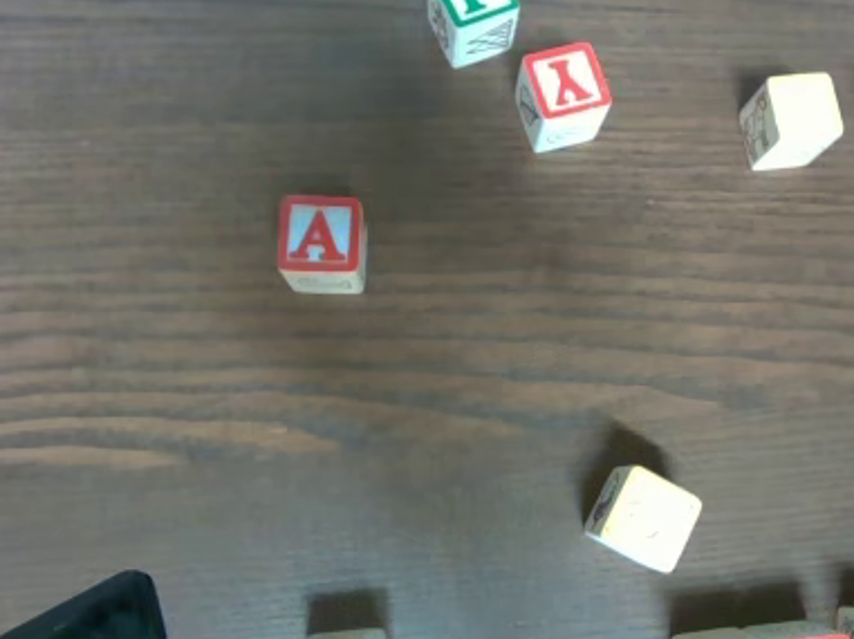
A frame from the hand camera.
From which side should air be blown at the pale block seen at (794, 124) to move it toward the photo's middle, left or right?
Right
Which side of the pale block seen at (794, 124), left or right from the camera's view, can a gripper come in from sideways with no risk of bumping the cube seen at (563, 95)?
Right
